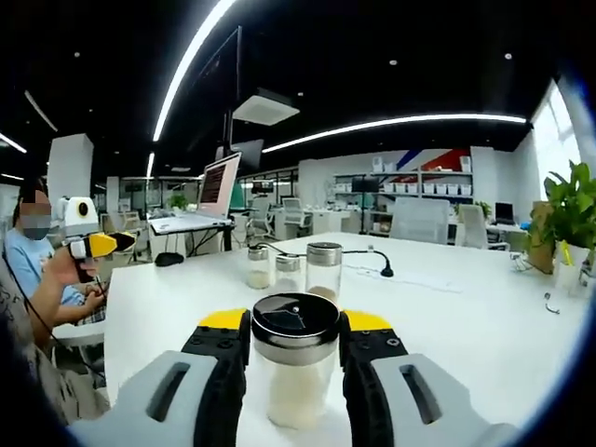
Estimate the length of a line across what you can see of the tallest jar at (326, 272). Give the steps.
True span ≈ 5.2 cm
Opposite edges: (306, 271), (340, 273)
Apparent span = √((340 − 306)² + (273 − 271)²) = 34 px
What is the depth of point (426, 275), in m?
0.449
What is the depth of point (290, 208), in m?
4.071
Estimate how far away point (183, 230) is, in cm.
53.1
